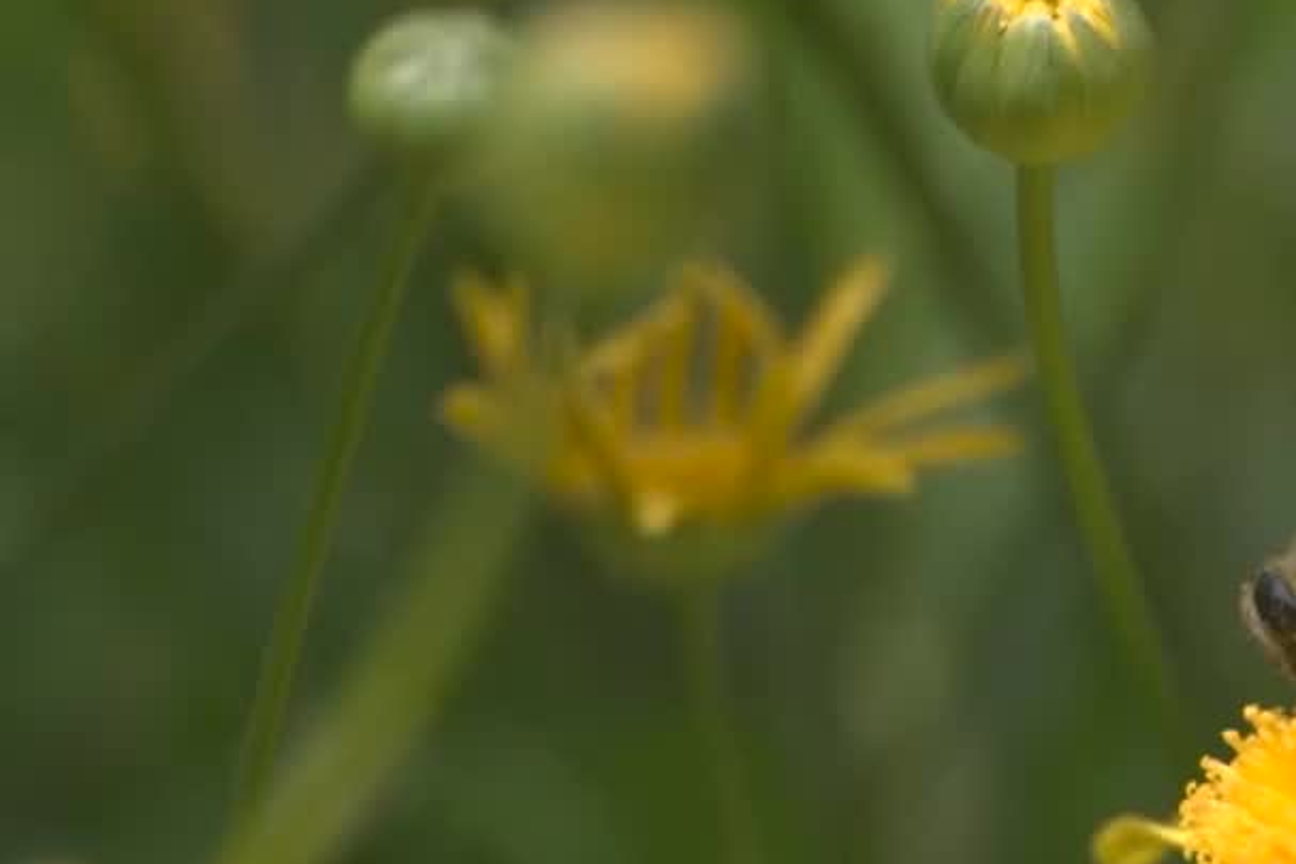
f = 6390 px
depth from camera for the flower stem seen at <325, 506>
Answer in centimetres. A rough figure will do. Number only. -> 24
